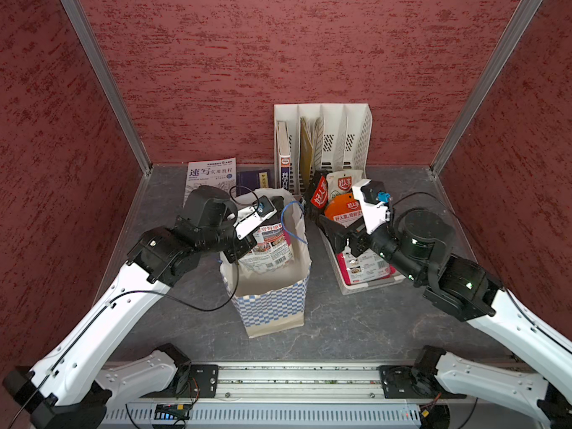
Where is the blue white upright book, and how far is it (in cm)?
(284, 150), 93.4 cm
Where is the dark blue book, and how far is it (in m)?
(245, 180), 1.171 m
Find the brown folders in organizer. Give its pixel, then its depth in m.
(310, 141), 0.986 m
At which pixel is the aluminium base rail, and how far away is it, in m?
(240, 384), 0.765 m
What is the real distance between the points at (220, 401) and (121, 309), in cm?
47.4
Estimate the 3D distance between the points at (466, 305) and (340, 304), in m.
0.485
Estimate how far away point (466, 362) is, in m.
0.607
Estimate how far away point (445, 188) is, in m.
1.228
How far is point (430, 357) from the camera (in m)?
0.677
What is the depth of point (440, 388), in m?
0.637
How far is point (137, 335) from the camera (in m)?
0.830
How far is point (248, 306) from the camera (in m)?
0.647
